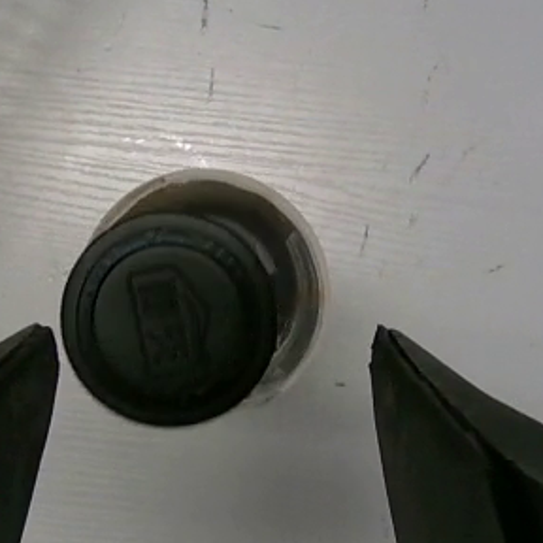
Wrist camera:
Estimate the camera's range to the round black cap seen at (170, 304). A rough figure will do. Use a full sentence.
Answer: From the viewpoint of this photo, the round black cap seen at (170, 304) is 10 centimetres away.
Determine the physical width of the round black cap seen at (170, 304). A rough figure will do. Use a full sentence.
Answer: From the image, the width of the round black cap seen at (170, 304) is estimated at 3 centimetres.
